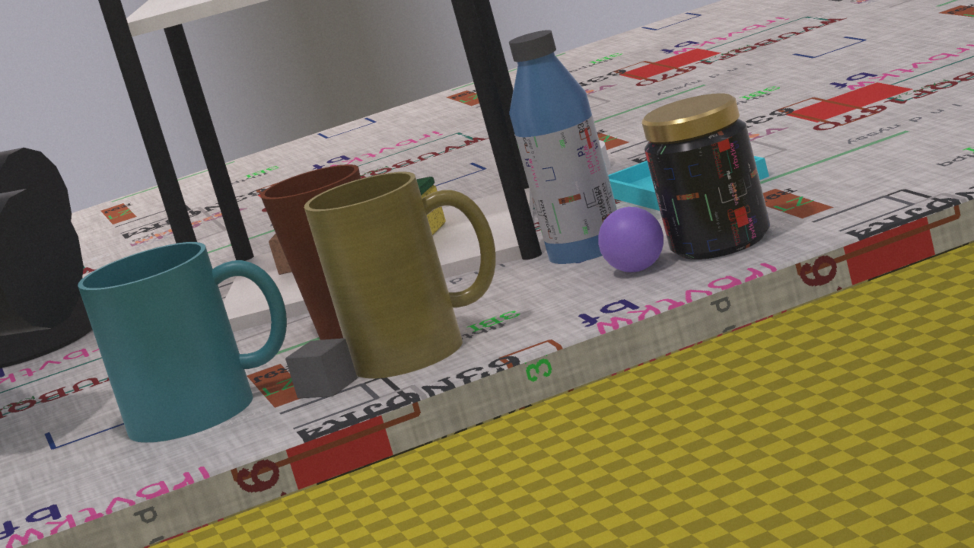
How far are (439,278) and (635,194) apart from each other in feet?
0.903

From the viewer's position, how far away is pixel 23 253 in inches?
52.36

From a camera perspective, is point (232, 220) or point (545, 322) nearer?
point (545, 322)

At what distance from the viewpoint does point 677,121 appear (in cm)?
134.0

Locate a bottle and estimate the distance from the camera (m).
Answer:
(558, 151), 1.420 m

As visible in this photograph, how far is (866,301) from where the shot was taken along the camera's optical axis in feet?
12.332

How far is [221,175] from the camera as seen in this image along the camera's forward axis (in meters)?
1.652

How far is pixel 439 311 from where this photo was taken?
4.298 feet

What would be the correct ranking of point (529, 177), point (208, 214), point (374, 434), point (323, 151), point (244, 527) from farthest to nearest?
point (244, 527) → point (323, 151) → point (208, 214) → point (529, 177) → point (374, 434)

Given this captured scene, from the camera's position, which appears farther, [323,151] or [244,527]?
[244,527]

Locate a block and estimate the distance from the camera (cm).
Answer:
[321, 368], 129.6 cm

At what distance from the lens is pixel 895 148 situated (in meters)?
1.506

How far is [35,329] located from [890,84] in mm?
734

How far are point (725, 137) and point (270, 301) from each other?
12.08 inches

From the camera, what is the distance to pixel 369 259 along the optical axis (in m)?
1.286

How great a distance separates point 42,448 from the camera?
1.361 metres

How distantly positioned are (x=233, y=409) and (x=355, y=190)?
0.159 m

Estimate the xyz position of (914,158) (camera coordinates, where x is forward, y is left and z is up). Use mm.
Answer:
(1465, -297, 80)

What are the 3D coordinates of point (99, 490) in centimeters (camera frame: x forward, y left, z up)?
(124.7, 22.9, -12.8)
